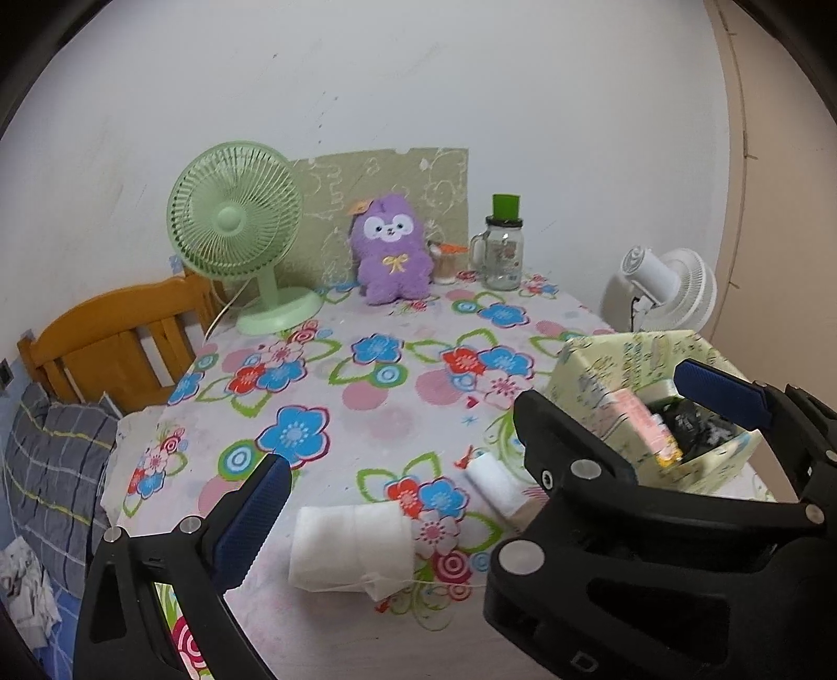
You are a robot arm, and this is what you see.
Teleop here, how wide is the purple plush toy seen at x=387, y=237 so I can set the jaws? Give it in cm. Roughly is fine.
13 centimeters.
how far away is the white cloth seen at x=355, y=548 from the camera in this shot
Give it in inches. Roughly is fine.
8 inches.
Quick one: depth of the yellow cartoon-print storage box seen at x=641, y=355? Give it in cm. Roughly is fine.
28 centimeters.
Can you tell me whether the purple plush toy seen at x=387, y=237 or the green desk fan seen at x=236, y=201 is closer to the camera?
The green desk fan.
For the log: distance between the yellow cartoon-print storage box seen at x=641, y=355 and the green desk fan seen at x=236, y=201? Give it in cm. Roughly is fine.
53 centimeters.
